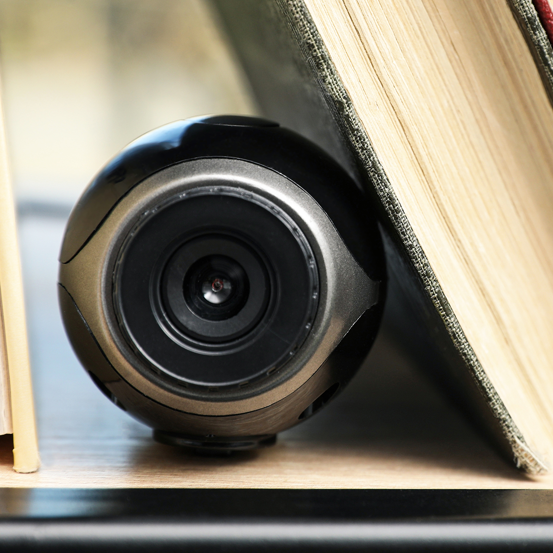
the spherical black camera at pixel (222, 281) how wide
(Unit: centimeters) ~5.2 centimeters
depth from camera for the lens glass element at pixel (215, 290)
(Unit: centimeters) ~12.3 centimeters
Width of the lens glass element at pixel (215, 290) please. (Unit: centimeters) ~3.3 centimeters
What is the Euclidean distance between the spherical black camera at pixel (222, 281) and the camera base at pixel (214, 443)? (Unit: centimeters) ~2.8 centimeters
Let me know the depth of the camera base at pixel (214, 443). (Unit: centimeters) ~12.8 centimeters
